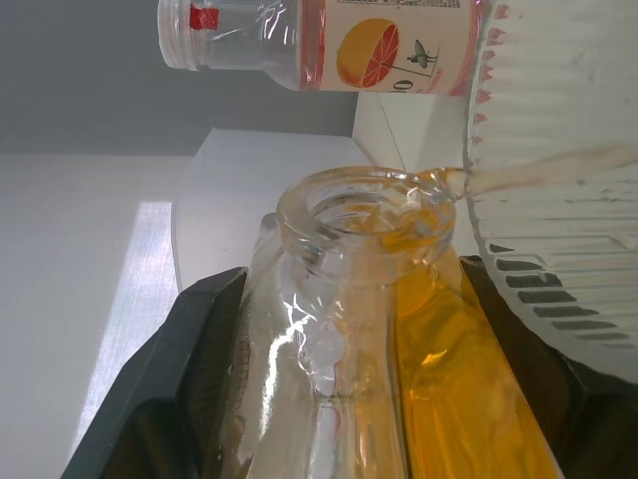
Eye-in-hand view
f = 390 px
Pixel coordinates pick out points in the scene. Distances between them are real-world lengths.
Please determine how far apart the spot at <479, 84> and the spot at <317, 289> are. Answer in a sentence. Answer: From the spot at <479, 84> to the spot at <317, 289> it is 0.049 m.
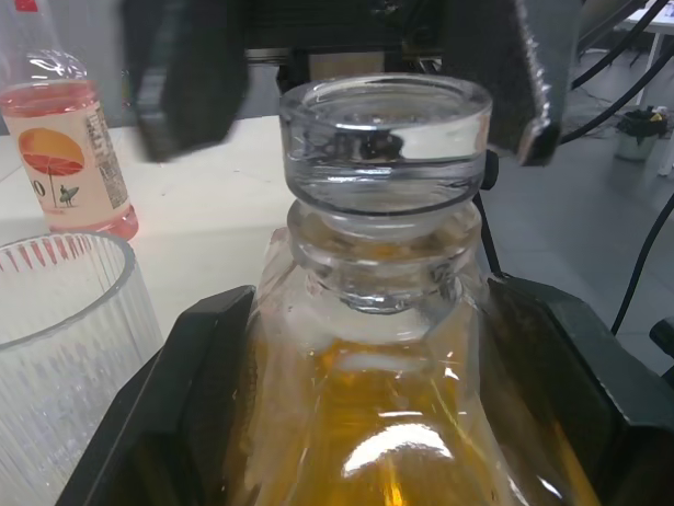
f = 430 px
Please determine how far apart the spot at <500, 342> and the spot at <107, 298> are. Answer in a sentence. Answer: From the spot at <500, 342> to the spot at <107, 298> it is 0.111 m.
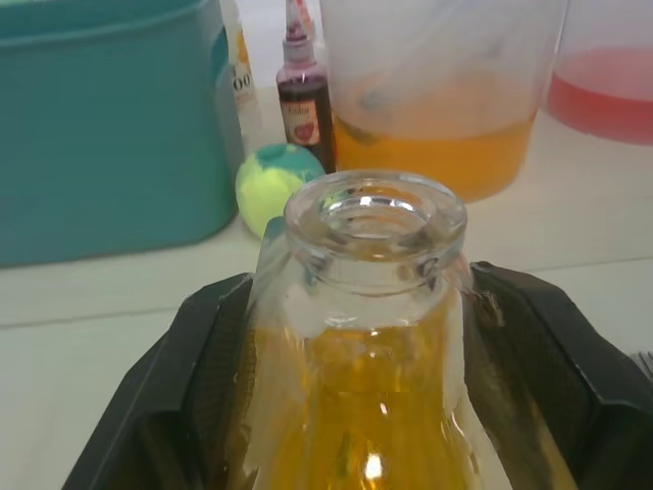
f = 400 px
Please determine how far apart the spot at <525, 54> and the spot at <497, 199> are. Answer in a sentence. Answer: From the spot at <525, 54> to the spot at <497, 199> it is 0.117 m.
